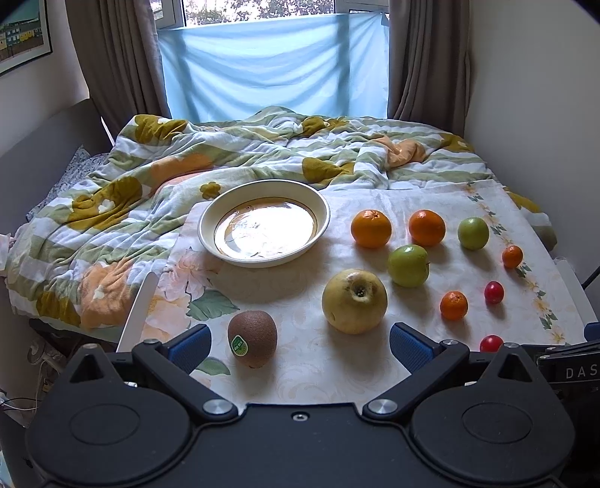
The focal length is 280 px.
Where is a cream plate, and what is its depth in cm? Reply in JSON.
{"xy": [210, 225], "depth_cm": 42.1}
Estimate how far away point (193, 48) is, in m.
1.141
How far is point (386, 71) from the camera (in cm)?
128.9
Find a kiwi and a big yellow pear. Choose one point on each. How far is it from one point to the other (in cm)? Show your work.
Kiwi: at (252, 339), depth ≈ 26.5 cm
Big yellow pear: at (354, 301), depth ≈ 27.1 cm
Offset across the image ≈ 10.7 cm
Depth offset = 27.1 − 26.5 = 0.6 cm
Total distance = √(offset across the image² + depth offset²) = √(10.7² + 0.6²) = 10.7 cm
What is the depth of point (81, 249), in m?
0.691
